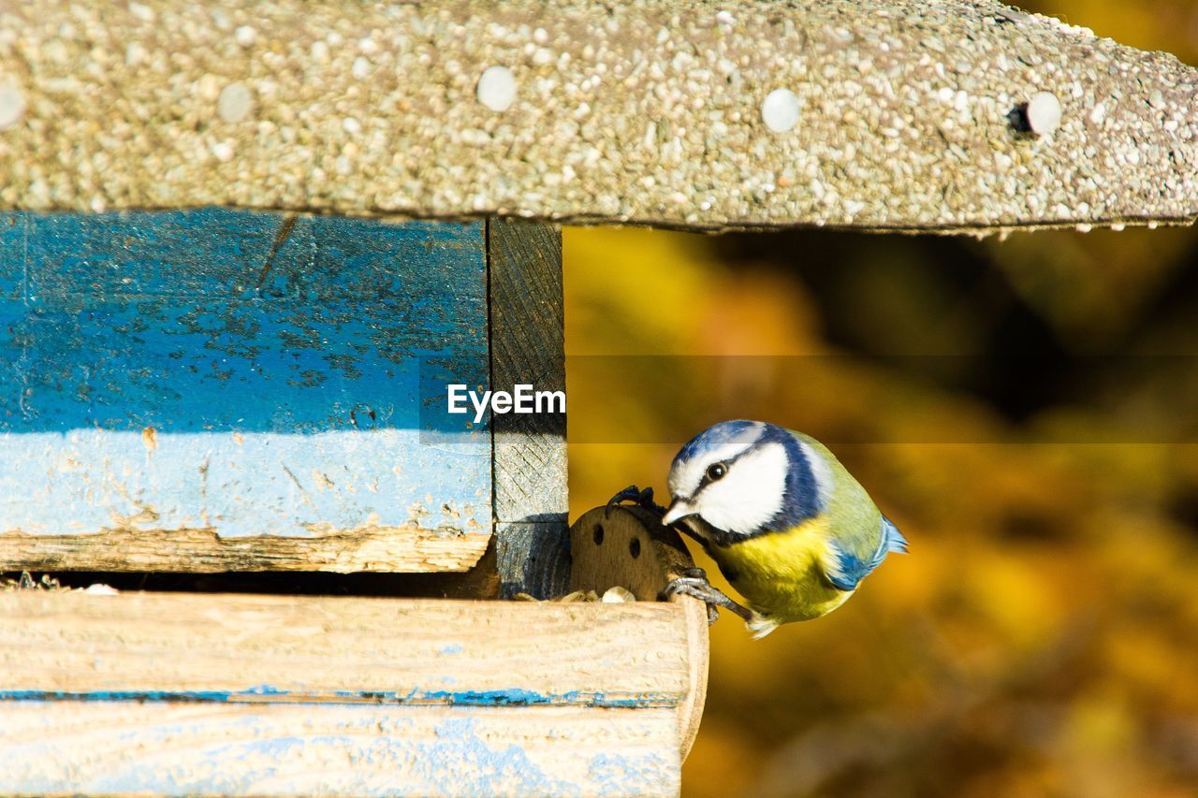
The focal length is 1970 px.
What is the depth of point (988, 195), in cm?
54.0
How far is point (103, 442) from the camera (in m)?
0.646
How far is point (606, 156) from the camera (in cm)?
52.0
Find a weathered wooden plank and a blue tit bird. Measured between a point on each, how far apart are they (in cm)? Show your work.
Weathered wooden plank: at (533, 431), depth: about 68.2 cm
Blue tit bird: at (775, 521), depth: about 71.6 cm
Offset in the image plane: about 9.3 cm
Depth offset = 71.6 - 68.2 = 3.4 cm
Distance = sqrt(offset in the image plane^2 + depth offset^2) = sqrt(9.3^2 + 3.4^2) = 9.9 cm
